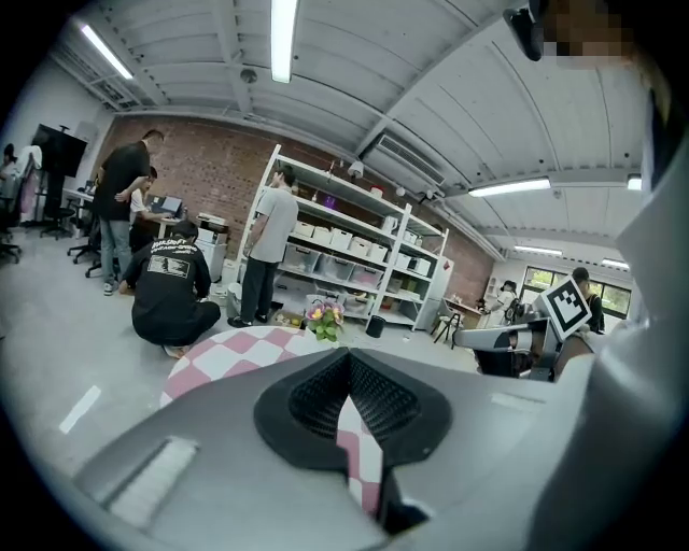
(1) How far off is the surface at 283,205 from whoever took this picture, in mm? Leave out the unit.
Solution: 1216
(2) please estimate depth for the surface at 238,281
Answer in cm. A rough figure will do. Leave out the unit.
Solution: 175
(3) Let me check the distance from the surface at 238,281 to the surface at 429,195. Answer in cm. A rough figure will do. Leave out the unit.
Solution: 312
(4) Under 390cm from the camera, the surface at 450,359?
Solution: yes
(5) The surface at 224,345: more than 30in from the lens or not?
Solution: no
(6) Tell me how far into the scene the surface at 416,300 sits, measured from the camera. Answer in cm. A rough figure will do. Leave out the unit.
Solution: 263
